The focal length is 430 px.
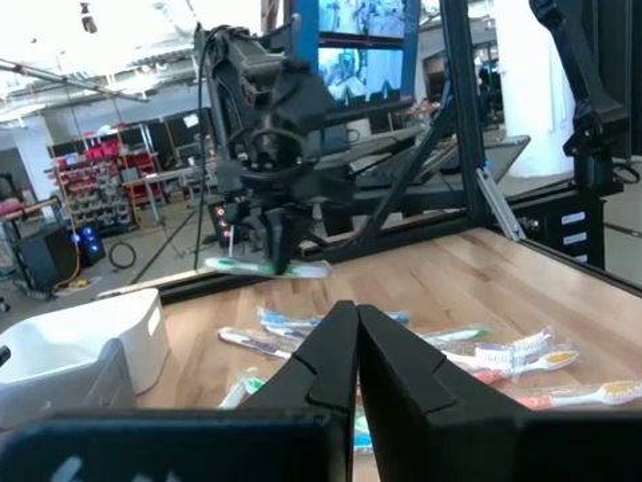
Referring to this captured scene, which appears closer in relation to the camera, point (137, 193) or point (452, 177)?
point (452, 177)

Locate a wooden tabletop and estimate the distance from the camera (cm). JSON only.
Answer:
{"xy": [634, 340], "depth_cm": 37.9}

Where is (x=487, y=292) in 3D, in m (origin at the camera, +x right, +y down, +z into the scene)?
(0.203, 0.063, 0.528)

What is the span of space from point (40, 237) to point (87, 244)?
1.338 feet

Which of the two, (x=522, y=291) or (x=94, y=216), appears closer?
(x=522, y=291)

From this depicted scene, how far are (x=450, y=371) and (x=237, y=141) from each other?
0.442 m

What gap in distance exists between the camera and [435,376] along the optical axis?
6.8 cm

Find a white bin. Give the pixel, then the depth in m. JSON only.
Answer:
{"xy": [60, 355], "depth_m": 0.553}

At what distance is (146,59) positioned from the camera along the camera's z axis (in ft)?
13.905

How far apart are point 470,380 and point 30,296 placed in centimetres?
404.3

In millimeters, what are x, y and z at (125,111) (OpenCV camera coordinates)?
(-1989, -1310, 4351)

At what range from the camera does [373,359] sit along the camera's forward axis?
0.281ft

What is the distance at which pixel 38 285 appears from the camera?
331.7cm

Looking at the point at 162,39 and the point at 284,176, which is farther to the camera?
the point at 162,39

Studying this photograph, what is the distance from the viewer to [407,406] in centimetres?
6.6

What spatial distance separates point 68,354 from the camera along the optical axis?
553 millimetres

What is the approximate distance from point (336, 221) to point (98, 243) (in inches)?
131.15

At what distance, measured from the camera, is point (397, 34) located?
1.202 metres

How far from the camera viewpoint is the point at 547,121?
3.655m
